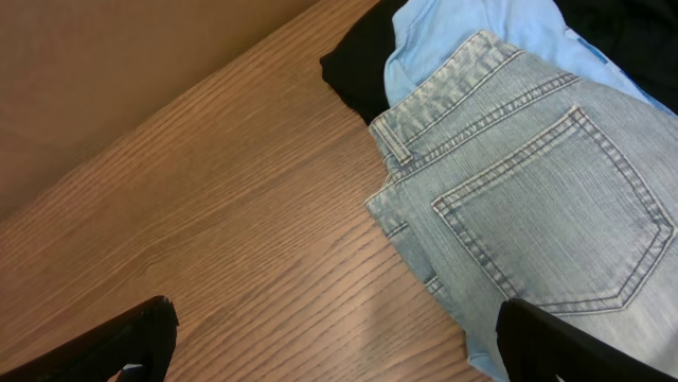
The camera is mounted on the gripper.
Robot: what's my move to the black garment at x=629, y=27 in my own frame, on all axes? -> right: 25.8 cm; up: 7.7 cm; forward: 26.4 cm
Fingertips to the sky-blue garment at x=434, y=22, what's the distance? -> 30.3 cm
What left-right shift would put the TCP in line with the denim shorts at x=523, y=206? -> right: 13.9 cm
Approach-axis distance from fingertips to the denim shorts at x=523, y=206, please. -> 15.6 cm
